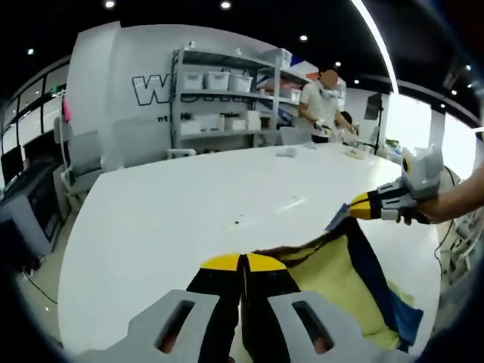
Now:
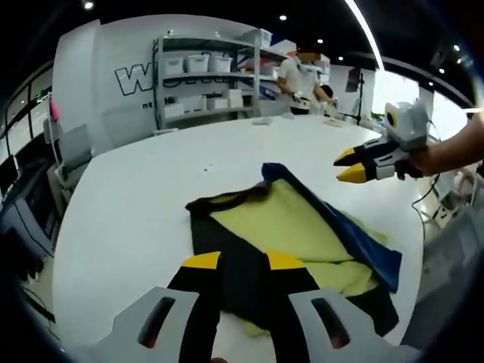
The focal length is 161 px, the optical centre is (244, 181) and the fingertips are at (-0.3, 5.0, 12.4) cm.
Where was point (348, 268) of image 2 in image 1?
[381, 335]
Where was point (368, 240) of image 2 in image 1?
[400, 303]
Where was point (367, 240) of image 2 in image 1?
[399, 305]
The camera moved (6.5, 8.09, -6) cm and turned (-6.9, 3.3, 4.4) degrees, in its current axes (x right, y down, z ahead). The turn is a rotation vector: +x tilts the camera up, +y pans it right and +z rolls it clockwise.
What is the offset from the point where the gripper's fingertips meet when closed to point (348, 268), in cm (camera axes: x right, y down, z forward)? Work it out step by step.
In image 1: (381, 335)
Lens distortion: too large to triangulate
Depth: about 17.2 cm
Right of the camera: about 15.0 cm
Down from the camera: about 12.6 cm
Offset = (right, down, depth) - fingertips = (15.0, 12.6, 17.2) - (-0.3, 5.0, 12.4) = (15.3, 7.6, 4.8) cm
Is that point where the fingertips would close? no
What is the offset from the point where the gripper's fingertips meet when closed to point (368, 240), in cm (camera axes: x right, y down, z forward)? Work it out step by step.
In image 1: (400, 303)
Lens distortion: too large to triangulate
Depth: about 21.2 cm
Right of the camera: about 22.4 cm
Down from the camera: about 10.7 cm
Offset = (right, down, depth) - fingertips = (22.4, 10.7, 21.2) - (-0.3, 5.0, 12.4) = (22.7, 5.7, 8.8) cm
Is that point where the fingertips would close? no
